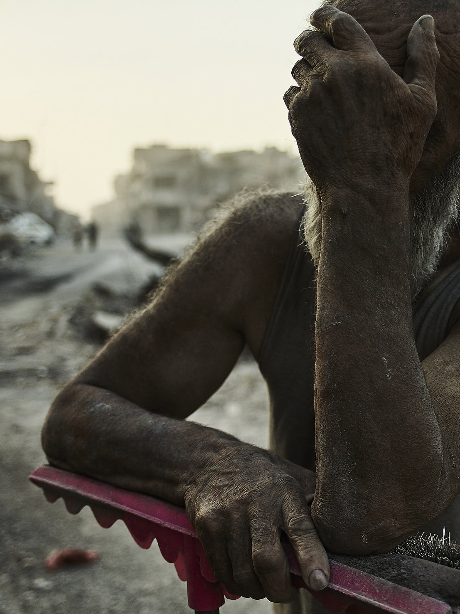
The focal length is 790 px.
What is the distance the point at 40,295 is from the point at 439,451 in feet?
49.5

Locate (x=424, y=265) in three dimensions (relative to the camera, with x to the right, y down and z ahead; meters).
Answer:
(0.33, -0.07, 1.30)

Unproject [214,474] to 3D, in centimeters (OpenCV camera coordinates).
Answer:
(-2, 25, 118)

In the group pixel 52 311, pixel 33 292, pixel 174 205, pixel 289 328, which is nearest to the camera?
pixel 289 328

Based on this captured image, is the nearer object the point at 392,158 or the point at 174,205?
the point at 392,158

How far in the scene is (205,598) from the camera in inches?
45.0

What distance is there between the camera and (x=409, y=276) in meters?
1.01

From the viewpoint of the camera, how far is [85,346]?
34.0ft

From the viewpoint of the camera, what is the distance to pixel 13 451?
6340 millimetres

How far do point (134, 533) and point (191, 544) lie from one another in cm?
12

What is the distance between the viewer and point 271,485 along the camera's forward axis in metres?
1.08

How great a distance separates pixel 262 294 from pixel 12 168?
1712 inches

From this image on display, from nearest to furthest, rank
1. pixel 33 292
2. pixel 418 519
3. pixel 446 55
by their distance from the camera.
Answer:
1. pixel 418 519
2. pixel 446 55
3. pixel 33 292

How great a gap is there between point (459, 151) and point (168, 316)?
62 cm

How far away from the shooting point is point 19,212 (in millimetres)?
32321

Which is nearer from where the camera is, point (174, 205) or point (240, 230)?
point (240, 230)

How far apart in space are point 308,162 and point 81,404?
660 millimetres

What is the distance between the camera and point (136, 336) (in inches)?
60.5

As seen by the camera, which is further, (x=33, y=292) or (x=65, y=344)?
(x=33, y=292)

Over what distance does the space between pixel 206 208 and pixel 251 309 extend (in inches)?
1313

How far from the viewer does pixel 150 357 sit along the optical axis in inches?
59.9

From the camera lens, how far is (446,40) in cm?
119

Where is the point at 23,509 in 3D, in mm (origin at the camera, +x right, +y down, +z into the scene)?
(-1264, 1261, 5146)
